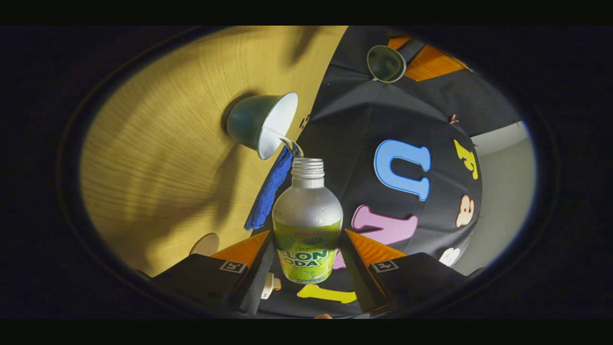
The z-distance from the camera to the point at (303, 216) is 4 inches.
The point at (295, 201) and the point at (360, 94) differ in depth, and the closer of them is the point at (295, 201).
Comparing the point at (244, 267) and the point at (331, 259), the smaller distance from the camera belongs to the point at (244, 267).
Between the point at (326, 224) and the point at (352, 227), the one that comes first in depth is the point at (326, 224).
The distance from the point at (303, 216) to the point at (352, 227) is 20 inches.
